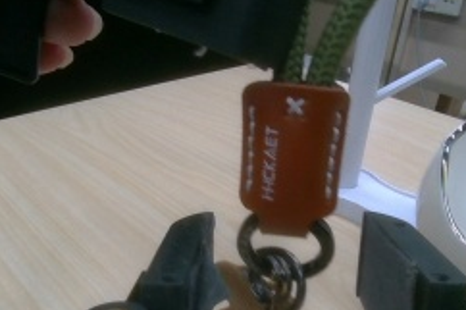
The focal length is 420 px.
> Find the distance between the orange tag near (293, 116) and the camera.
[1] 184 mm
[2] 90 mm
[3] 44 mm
[2]
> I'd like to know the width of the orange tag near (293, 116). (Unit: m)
0.022 m
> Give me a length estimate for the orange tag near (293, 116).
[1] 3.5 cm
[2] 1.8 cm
[1]
